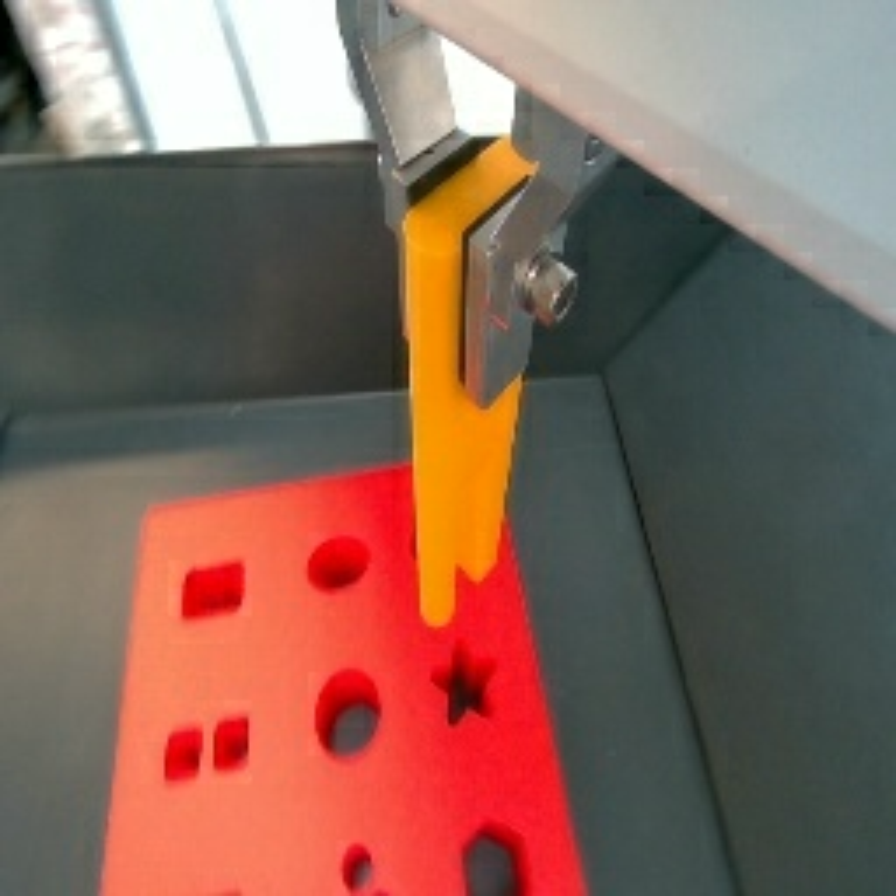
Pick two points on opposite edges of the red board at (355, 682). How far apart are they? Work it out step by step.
True span ~ 22.8 cm
Endpoints: (127, 682), (537, 682)
Apparent span = 537 - 127 = 410 px
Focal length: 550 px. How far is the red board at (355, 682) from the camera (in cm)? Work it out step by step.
Distance from the camera = focal length * true span / apparent span = 550 * 22.8 / 410 = 30.6 cm
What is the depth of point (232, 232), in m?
0.38
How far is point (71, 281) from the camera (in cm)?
38.4
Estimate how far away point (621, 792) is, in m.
0.33
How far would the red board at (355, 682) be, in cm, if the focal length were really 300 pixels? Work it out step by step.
Distance from the camera = focal length * true span / apparent span = 300 * 22.8 / 410 = 16.7 cm
